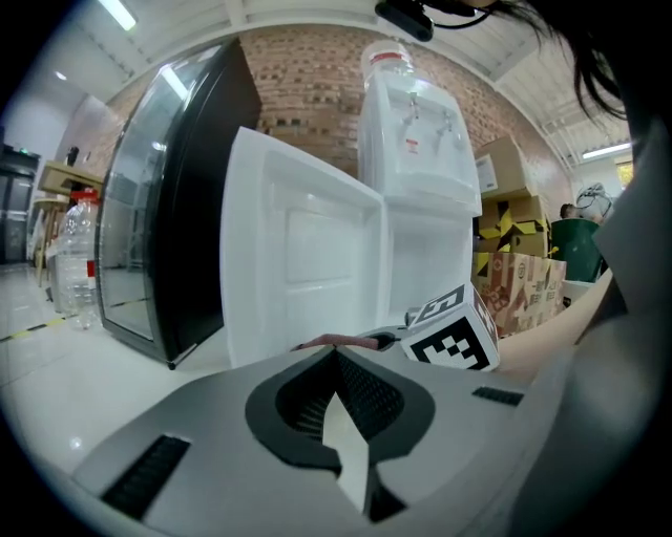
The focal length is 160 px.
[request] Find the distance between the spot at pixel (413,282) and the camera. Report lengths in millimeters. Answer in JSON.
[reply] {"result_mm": 511}
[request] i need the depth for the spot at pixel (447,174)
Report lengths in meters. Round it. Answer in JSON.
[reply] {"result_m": 0.34}
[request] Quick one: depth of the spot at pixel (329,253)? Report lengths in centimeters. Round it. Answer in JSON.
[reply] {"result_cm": 26}
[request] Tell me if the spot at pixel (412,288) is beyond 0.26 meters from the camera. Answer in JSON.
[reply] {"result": true}
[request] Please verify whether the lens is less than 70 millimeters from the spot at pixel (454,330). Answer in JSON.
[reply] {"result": false}
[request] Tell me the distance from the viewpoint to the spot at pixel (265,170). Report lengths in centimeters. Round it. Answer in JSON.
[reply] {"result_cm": 15}
